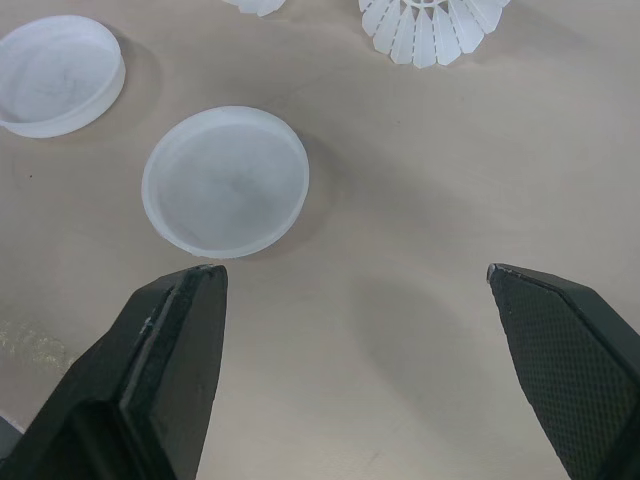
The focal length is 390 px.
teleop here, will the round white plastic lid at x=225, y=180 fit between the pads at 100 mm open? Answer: Yes.
